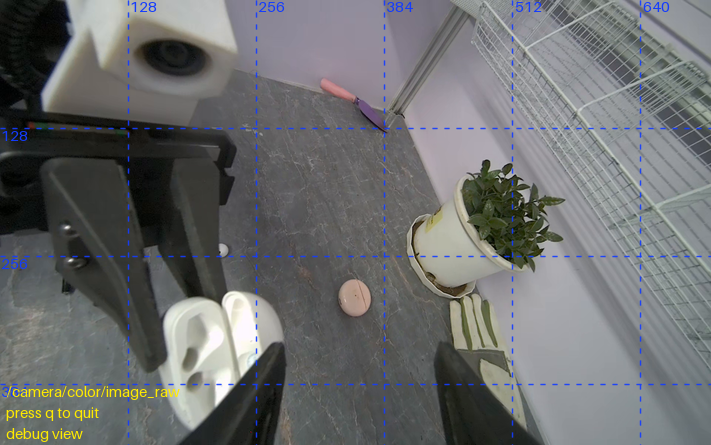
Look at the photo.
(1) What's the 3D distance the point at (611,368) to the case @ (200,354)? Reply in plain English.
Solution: The distance is about 547 millimeters.
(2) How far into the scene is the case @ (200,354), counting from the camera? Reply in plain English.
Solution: Close to 101 millimeters.
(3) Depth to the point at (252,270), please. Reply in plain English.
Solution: About 333 millimeters from the camera.
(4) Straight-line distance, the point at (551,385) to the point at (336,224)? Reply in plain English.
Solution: roughly 455 millimeters
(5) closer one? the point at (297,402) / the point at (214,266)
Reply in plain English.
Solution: Pretty sure it's the point at (214,266).
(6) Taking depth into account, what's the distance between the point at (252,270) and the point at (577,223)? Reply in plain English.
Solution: approx 518 millimeters
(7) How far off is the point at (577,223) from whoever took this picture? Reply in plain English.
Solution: 419 millimeters.
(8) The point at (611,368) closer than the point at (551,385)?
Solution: Yep.
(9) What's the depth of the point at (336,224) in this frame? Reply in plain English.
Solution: Roughly 434 millimeters from the viewpoint.
